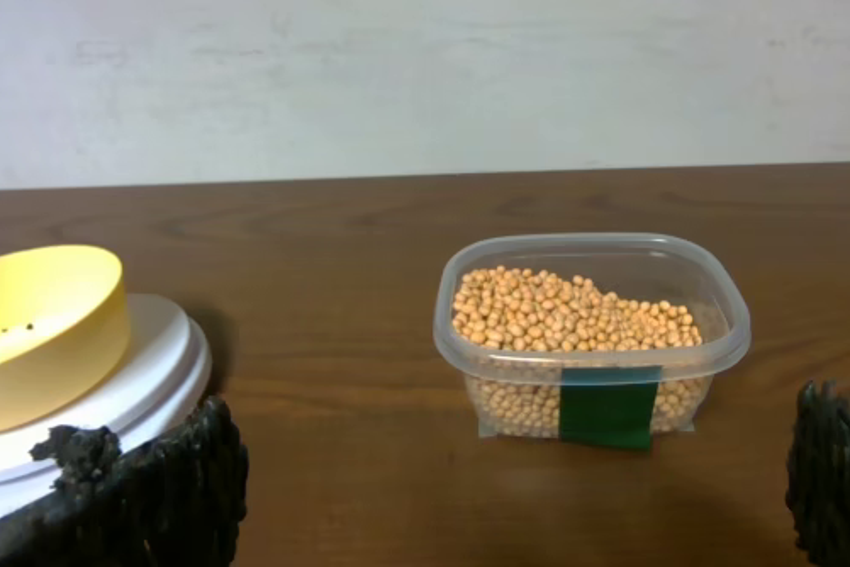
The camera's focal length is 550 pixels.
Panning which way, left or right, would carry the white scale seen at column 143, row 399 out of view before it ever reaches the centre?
Right
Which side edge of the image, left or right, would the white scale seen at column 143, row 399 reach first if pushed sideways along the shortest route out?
Left
